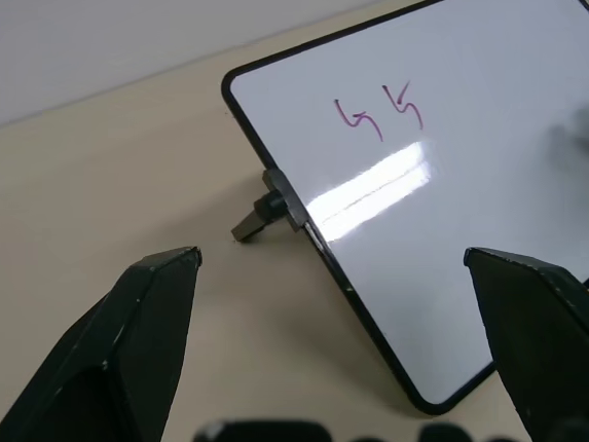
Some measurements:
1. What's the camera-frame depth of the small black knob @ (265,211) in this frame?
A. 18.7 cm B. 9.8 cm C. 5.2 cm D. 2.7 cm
A
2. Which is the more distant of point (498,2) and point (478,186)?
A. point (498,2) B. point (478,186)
A
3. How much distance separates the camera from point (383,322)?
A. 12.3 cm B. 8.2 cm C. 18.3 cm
C
